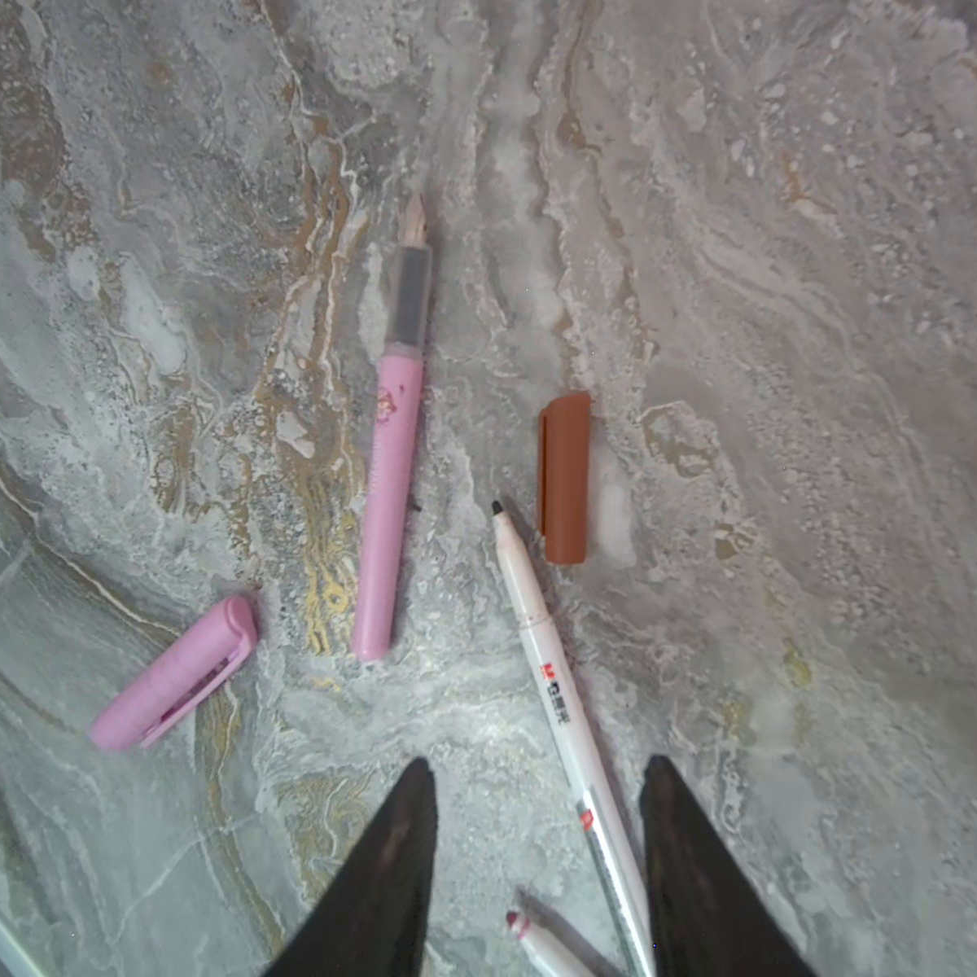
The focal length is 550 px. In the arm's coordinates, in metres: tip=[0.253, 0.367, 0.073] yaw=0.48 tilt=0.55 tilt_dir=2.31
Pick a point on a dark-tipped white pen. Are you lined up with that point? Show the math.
Dark-tipped white pen: at (553, 677)
Spot straight below the gripper: (562, 699)
Offset right in the image: about -0.003 m
Offset up in the image: about 0.005 m
Image right, in the arm's axes = (cos(yaw), sin(yaw)) = (cos(0.48), sin(0.48)) = (0.887, 0.462)
Image up, in the arm's axes = (-sin(yaw), cos(yaw)) = (-0.462, 0.887)
Move = offset right * image right + offset up * image up = -0.003 * (0.887, 0.462) + 0.005 * (-0.462, 0.887) = (-0.005, 0.003) m
Goal = tip + move = (0.253, 0.367) + (-0.005, 0.003) = (0.248, 0.370) m
Distance to move = sqrt((-0.005)^2 + 0.003^2) = 0.006 m
Lined up (within 0.02 m)? 0.006 < 0.02, so yes
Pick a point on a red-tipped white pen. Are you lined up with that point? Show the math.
Red-tipped white pen: at (541, 938)
Spot straight below the gripper: (562, 699)
Offset right in the image: about -0.007 m
Offset up in the image: about -0.063 m
Image right, in the arm's axes = (cos(yaw), sin(yaw)) = (cos(0.48), sin(0.48)) = (0.887, 0.462)
Image up, in the arm's axes = (-sin(yaw), cos(yaw)) = (-0.462, 0.887)
Move = offset right * image right + offset up * image up = -0.007 * (0.887, 0.462) + (-0.063) * (-0.462, 0.887) = (0.023, -0.059) m
Goal = tip + move = (0.253, 0.367) + (0.023, -0.059) = (0.276, 0.308) m
Distance to move = sqrt(0.023^2 + (-0.059)^2) = 0.063 m
Lined up (within 0.02 m)? 0.063 >= 0.02, so no
